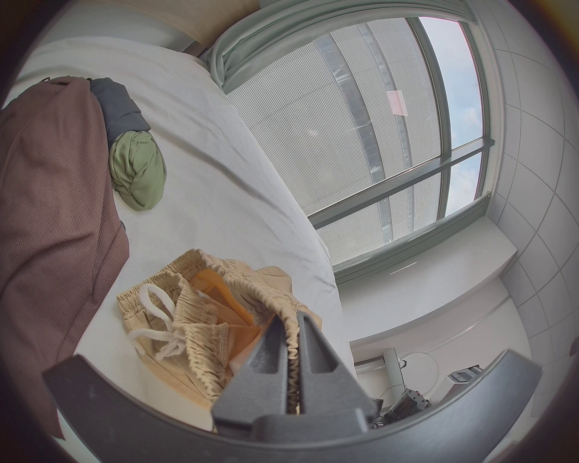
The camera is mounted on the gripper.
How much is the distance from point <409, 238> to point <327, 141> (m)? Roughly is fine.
1.46 meters

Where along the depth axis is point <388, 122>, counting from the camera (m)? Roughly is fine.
0.99 meters

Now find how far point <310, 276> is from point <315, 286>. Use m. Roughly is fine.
0.06 meters

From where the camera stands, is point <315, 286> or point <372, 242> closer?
point <315, 286>

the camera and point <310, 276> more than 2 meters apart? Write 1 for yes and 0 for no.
0

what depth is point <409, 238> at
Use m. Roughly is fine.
1.57 meters

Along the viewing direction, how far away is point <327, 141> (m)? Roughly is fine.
1.11 meters

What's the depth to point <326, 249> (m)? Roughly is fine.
1.65 meters

